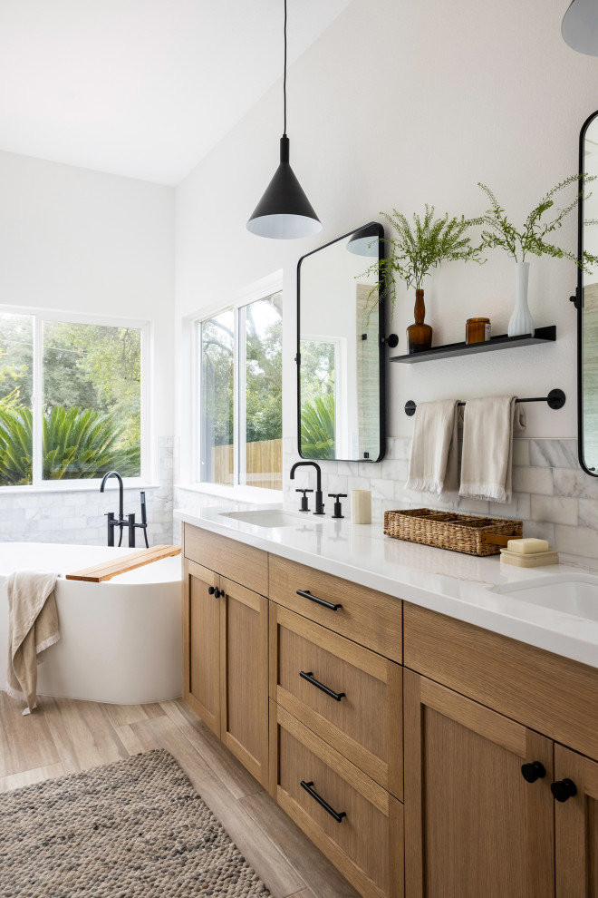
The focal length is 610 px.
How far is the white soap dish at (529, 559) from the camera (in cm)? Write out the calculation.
Opposite edges: (500, 558), (559, 559)
Actual span ≈ 14.9 cm
Span in pixels = √((559 - 500)² + (559 - 558)²) = 59 px
Distance = focal length · actual span / span in pixels = 610 · 14.9 / 59 = 154.1 cm
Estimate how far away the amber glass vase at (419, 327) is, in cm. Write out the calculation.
Opposite edges: (416, 289), (420, 352)
Actual span ≈ 22.1 cm
Span in pixels = √((420 - 416)² + (352 - 289)²) = 63 px
Distance = focal length · actual span / span in pixels = 610 · 22.1 / 63 = 214.0 cm
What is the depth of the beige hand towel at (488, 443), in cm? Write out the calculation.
Opposite edges: (490, 396), (484, 500)
Actual span ≈ 30.9 cm
Span in pixels = √((490 - 484)² + (500 - 396)²) = 104 px
Distance = focal length · actual span / span in pixels = 610 · 30.9 / 104 = 181.2 cm
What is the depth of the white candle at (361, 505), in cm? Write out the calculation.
Opposite edges: (360, 489), (361, 524)
Actual span ≈ 13.0 cm
Span in pixels = √((361 - 360)² + (524 - 489)²) = 35 px
Distance = focal length · actual span / span in pixels = 610 · 13.0 / 35 = 226.6 cm
